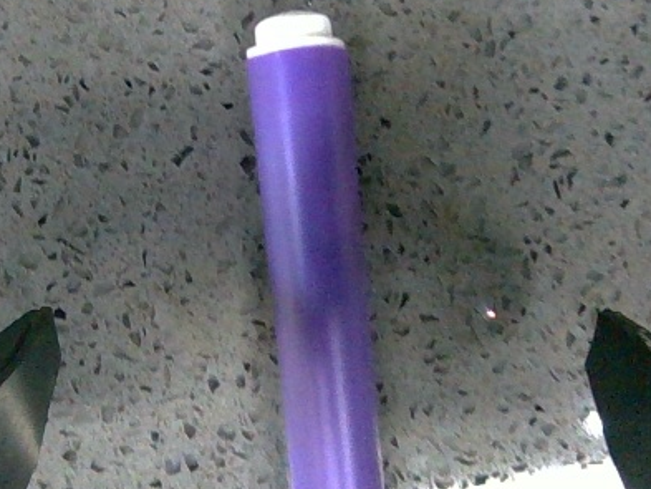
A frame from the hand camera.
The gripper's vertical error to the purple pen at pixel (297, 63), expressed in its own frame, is 3.8 cm up.
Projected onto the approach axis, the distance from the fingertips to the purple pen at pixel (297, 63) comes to 1.7 cm.
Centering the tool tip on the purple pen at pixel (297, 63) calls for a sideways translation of 0.3 cm to the left.
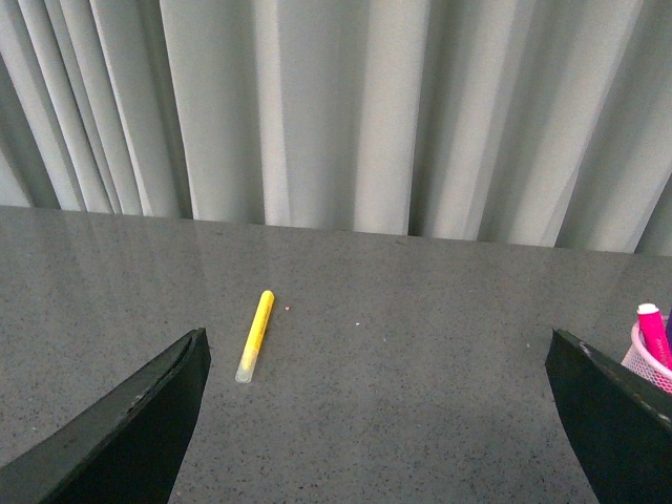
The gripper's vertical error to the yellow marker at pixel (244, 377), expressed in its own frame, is 23.6 cm down.
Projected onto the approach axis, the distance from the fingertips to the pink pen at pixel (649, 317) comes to 19.3 cm.
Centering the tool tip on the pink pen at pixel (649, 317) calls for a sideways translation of 24.9 cm to the right.
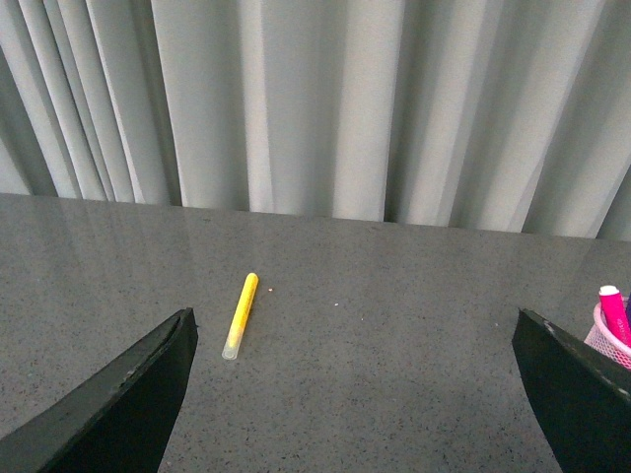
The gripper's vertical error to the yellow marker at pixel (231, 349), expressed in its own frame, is 23.3 cm down.
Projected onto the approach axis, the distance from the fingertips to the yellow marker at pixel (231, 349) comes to 22.3 cm.
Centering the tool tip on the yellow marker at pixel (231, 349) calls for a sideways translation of 9.7 cm to the left.
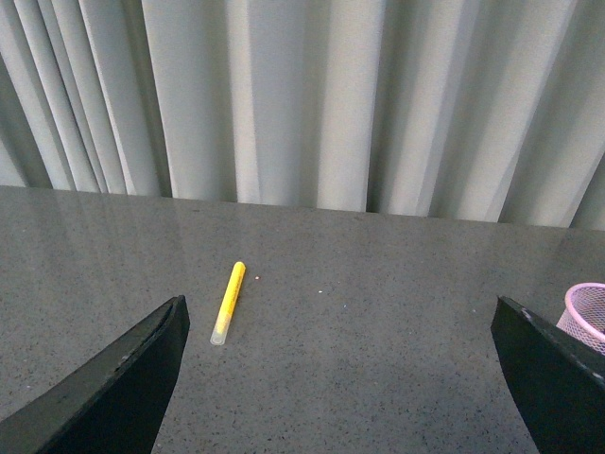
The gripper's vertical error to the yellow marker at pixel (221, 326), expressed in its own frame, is 22.9 cm down.
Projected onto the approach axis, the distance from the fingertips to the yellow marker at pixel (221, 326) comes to 23.1 cm.
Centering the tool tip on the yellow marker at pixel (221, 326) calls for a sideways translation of 9.8 cm to the left.
